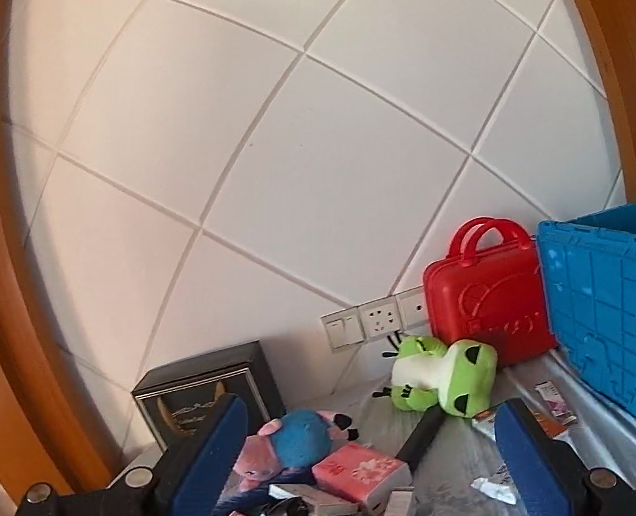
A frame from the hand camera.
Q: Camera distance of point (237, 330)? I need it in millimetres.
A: Looks like 792 mm.
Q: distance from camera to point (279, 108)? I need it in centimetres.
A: Point (279, 108) sits about 73.9 cm away.
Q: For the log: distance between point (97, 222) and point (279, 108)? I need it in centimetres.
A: Roughly 45.8 cm.
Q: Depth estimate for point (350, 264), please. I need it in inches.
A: 31.1 in from the camera.
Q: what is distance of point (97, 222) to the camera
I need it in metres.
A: Close to 0.741 m.
